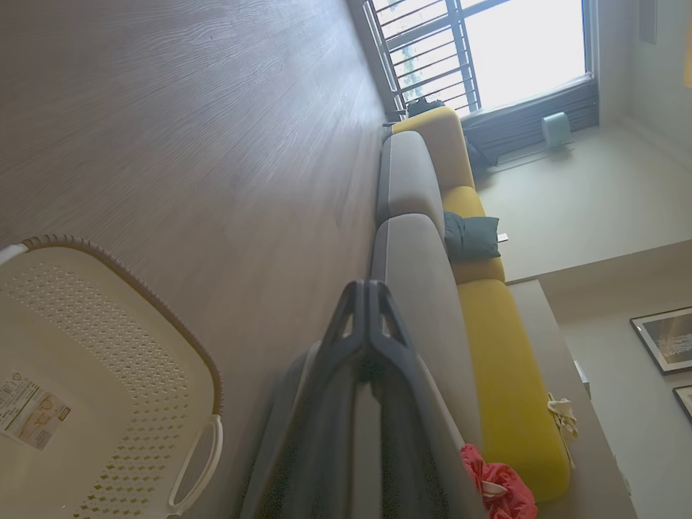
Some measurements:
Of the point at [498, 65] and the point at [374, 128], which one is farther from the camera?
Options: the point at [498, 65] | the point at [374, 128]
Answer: the point at [498, 65]
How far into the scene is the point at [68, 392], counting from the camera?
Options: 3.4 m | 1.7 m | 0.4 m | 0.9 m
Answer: 0.4 m
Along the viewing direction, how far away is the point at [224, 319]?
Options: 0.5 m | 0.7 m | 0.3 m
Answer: 0.7 m
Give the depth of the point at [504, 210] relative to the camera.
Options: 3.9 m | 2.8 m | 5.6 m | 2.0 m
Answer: 2.8 m
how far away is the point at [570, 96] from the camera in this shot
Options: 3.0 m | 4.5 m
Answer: 3.0 m
